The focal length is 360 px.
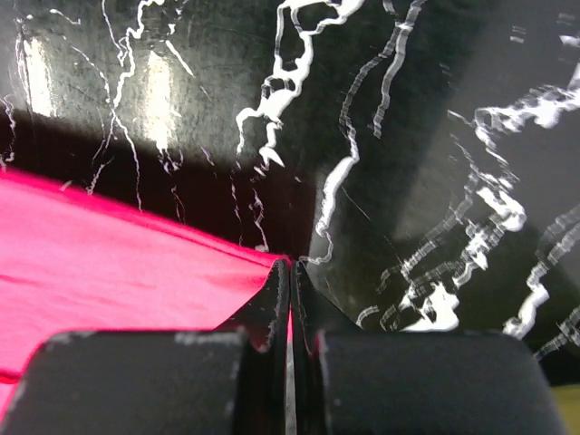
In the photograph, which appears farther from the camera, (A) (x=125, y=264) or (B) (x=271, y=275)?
(A) (x=125, y=264)

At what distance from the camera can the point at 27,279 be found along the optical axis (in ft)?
0.757

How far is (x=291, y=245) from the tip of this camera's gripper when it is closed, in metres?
0.062

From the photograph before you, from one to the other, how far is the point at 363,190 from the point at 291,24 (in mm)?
88

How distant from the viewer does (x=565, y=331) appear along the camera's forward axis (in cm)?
23.1

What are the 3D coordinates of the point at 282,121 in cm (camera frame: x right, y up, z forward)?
(-0.6, 4.9, 17.6)

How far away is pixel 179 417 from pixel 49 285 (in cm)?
25.6

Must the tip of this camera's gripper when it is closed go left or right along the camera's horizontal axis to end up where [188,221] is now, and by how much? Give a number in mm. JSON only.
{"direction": "left", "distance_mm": 60}

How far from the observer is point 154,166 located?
0.627 ft

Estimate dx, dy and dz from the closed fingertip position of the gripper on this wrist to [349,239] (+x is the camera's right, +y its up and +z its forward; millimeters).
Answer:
(34, 9, 58)

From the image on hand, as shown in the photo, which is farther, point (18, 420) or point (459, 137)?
point (459, 137)

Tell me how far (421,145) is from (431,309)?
111 mm

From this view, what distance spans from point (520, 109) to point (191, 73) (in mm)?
157

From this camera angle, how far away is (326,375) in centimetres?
3.4

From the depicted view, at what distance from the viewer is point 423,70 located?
0.161 metres

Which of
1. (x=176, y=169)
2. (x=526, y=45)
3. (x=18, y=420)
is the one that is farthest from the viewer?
(x=176, y=169)

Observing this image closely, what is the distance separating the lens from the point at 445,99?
0.166 meters

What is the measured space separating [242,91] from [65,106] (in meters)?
0.092

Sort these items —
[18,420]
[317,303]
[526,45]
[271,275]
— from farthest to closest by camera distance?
[526,45], [271,275], [317,303], [18,420]

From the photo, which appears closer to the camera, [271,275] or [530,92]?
[271,275]

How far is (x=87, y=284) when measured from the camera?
23.0 centimetres

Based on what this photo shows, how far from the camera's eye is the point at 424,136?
175 millimetres

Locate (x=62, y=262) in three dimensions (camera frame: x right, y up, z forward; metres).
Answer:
(-0.146, -0.026, 0.222)

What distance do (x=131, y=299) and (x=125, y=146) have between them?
0.105 m

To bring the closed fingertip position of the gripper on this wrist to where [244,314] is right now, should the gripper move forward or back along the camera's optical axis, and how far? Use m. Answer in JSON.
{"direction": "back", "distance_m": 0.061}

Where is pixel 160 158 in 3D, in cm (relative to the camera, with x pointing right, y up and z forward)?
(-7.1, 3.4, 18.9)

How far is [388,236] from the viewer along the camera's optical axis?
8.04 inches
